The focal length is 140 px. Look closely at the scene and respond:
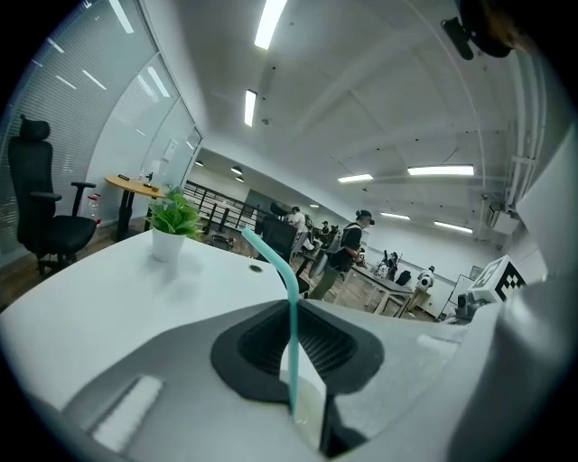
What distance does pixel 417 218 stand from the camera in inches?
165.50

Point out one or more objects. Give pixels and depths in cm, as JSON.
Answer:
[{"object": "straw", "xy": [291, 315], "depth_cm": 9.9}]

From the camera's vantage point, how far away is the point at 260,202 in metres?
4.829

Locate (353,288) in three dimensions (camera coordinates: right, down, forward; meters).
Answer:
(1.731, 1.531, 3.392)

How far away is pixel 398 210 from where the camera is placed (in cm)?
458.6

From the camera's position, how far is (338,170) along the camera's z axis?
14.170 feet

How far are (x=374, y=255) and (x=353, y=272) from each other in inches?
153.14

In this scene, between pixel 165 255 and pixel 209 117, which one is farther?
pixel 209 117

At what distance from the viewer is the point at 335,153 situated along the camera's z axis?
11.778 feet

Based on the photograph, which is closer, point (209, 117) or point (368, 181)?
point (209, 117)

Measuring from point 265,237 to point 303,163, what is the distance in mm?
3654

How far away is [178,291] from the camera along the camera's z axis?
0.817 feet

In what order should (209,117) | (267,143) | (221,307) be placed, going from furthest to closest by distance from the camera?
(267,143) > (209,117) > (221,307)

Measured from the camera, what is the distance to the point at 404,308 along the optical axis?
1.896 m

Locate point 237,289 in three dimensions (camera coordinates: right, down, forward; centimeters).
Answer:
(-15.5, 16.9, 37.4)

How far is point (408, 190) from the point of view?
3.296 metres

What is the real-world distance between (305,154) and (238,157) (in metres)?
2.092

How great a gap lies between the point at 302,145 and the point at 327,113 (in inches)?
57.55
